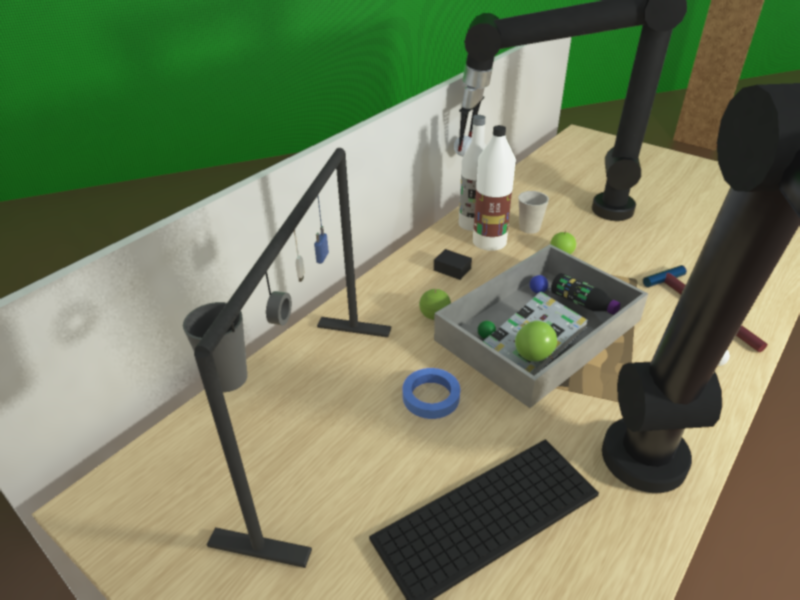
<question>Please report the distance between the lens and the bottle at pixel x=583, y=294.</question>
<answer>The bottle at pixel x=583, y=294 sits about 4.4 feet away.</answer>
<question>Find the distance between the ball at pixel x=486, y=329 and the camera.</question>
<answer>The ball at pixel x=486, y=329 sits about 4.2 feet away.</answer>
<question>Depth check: is the surface at x=173, y=328 in front of the box at pixel x=452, y=264 from the camera's point of view? Answer yes or no.</question>
<answer>yes</answer>
<question>What's the range from the camera to the surface at x=400, y=287?</question>
<answer>4.8 feet.</answer>
<question>If you stretched a string from the surface at x=604, y=396 straight to the ball at pixel x=486, y=329, how long would it be?</question>
<answer>It comes to 0.9 feet.</answer>
